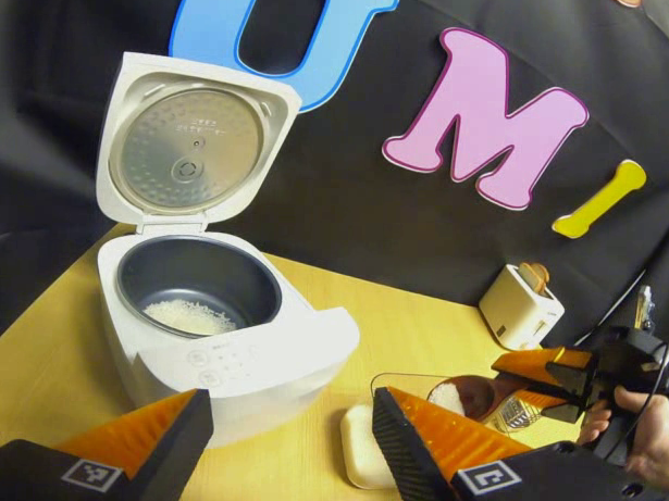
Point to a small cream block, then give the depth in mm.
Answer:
(359, 449), 374 mm

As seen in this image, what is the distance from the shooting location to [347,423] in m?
0.41

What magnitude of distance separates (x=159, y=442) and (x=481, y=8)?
66.4 centimetres

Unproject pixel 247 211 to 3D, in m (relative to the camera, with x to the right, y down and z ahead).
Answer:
(-0.170, -0.088, 0.664)

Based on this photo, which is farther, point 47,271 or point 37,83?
point 47,271

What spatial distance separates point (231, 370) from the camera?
246 mm

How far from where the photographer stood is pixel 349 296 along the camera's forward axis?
2.478 feet

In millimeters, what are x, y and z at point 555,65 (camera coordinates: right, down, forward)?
(410, -365, 447)

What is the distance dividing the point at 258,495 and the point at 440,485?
0.33 meters

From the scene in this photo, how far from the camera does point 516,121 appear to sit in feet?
1.74

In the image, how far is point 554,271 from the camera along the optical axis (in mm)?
793

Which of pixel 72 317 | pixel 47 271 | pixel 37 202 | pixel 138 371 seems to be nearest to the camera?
pixel 138 371

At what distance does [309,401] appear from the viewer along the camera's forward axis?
35.6cm

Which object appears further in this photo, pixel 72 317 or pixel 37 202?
pixel 37 202

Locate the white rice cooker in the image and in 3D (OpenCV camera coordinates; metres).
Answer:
(225,351), at (-0.086, 0.093, 0.260)

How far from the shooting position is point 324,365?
0.30 m

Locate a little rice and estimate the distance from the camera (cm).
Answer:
[187,315], 45.9 cm

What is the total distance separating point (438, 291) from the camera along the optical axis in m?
0.88

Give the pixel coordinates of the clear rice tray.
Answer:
[416,380]

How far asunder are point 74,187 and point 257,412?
646 millimetres

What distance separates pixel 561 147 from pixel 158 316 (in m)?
0.79
